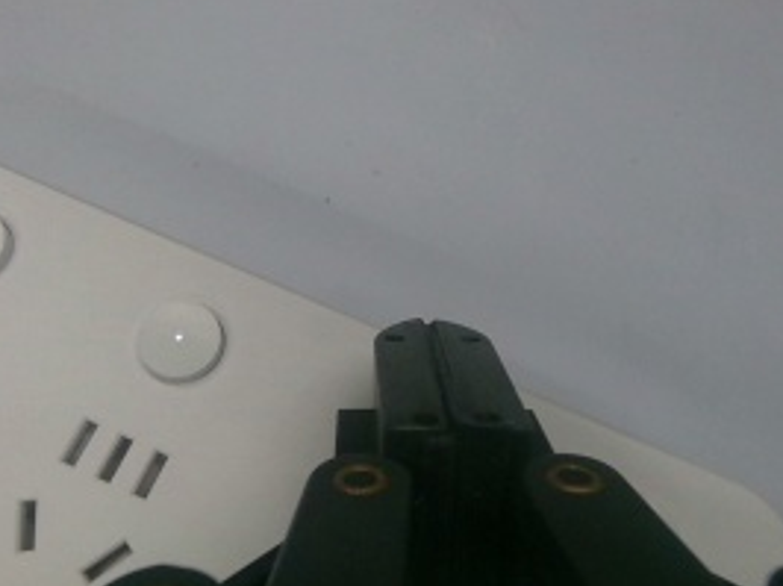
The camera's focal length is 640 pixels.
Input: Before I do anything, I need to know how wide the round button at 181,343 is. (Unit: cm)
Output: Maybe 1.4 cm.
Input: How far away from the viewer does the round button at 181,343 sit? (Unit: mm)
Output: 108 mm.
